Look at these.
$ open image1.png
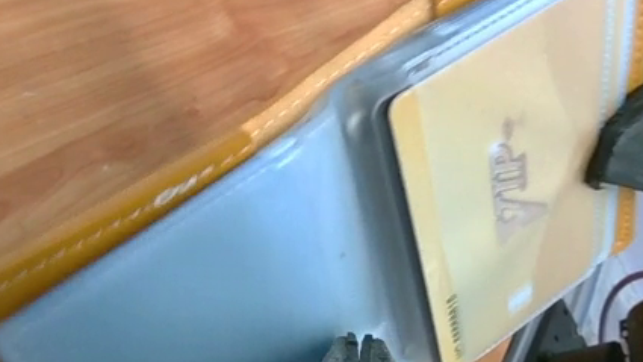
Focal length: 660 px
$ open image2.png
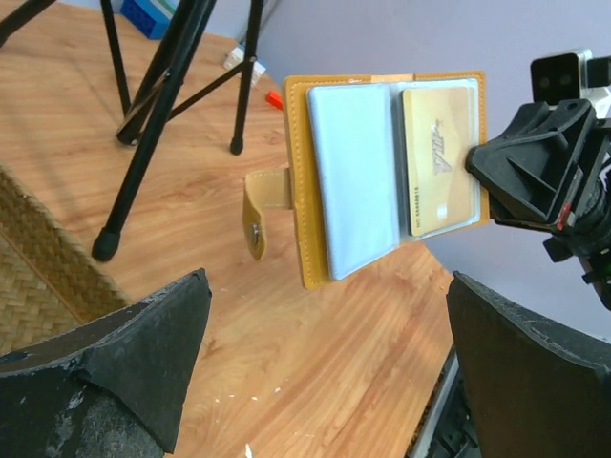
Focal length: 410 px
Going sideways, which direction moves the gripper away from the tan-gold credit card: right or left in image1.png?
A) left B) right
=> A)
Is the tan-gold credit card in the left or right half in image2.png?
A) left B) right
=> B)
